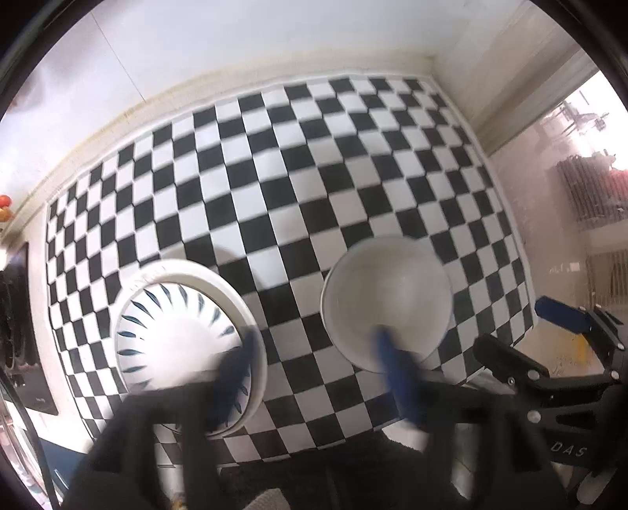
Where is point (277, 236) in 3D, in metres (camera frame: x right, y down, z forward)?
(-0.046, -0.036, 0.285)

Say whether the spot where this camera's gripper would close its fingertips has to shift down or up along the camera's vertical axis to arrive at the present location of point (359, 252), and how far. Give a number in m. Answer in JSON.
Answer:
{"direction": "up", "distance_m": 0.046}

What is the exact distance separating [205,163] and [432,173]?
0.336 metres

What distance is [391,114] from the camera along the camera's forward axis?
0.328 metres

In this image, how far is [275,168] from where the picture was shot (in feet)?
0.973

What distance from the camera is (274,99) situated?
0.313m

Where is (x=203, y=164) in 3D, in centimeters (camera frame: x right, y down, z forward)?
(-15.8, -14.3, 28.9)

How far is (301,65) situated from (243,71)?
9.7cm

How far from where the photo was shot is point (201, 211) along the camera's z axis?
28.1cm

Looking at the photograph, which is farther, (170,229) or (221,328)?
(170,229)

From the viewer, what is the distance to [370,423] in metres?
0.261

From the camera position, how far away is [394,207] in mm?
304

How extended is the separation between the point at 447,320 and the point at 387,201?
18.0cm

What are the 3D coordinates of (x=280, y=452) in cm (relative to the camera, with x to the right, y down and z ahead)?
(-4.7, 24.7, 24.6)

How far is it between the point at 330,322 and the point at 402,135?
1.031 ft

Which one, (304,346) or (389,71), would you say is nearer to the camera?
(304,346)

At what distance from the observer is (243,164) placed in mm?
294

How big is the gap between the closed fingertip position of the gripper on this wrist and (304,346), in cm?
15.2

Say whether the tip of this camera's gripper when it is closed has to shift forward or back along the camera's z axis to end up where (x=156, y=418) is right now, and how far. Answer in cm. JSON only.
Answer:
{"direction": "back", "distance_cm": 7.3}

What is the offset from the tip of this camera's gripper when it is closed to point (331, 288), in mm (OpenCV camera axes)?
(12, -18, 54)

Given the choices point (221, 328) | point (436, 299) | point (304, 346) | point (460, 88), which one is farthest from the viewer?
point (460, 88)

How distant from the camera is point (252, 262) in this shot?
0.278 metres

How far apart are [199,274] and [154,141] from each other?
0.265 metres

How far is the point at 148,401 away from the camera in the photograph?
0.065 m

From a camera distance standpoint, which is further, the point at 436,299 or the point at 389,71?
the point at 389,71

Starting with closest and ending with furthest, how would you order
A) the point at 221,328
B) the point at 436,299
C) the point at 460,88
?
1. the point at 436,299
2. the point at 221,328
3. the point at 460,88

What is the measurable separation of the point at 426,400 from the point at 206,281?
0.220 metres
